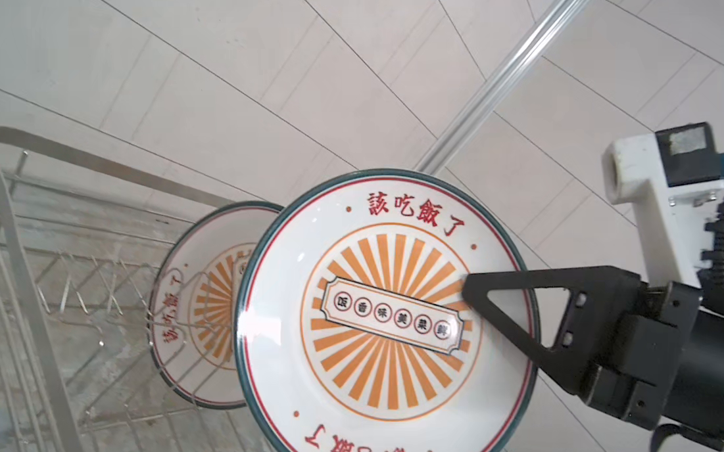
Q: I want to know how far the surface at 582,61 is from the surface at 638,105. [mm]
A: 123 mm
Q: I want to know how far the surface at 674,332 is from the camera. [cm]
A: 20.3 cm
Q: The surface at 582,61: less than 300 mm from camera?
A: No
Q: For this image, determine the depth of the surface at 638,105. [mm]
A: 764 mm
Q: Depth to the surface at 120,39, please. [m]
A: 0.464 m
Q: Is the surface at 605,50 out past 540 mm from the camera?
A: Yes
